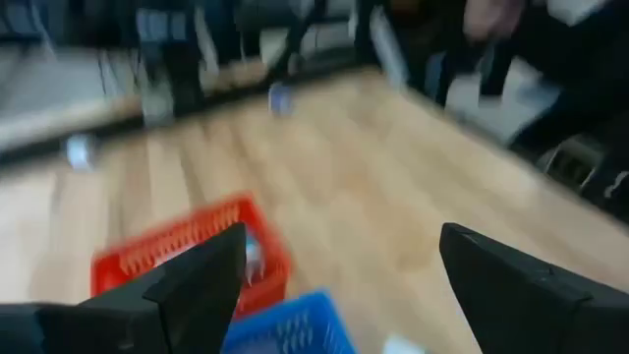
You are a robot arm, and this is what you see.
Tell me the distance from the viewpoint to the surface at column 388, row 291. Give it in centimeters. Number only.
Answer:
29.5
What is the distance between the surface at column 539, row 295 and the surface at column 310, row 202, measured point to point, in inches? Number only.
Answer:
13.0
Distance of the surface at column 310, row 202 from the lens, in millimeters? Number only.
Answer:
390
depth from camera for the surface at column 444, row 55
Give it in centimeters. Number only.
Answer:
72.8
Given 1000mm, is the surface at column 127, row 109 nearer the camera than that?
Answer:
Yes
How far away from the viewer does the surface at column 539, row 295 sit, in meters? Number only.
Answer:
0.066
